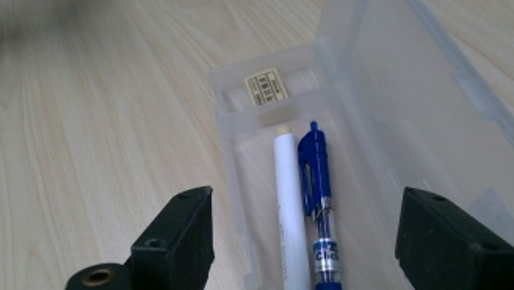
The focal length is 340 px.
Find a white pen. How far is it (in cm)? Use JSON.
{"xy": [290, 231], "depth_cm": 16.9}
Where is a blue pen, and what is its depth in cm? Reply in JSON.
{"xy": [320, 223], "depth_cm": 16.8}
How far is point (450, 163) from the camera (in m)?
0.12
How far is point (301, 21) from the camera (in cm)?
26.2
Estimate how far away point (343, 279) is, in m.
0.16
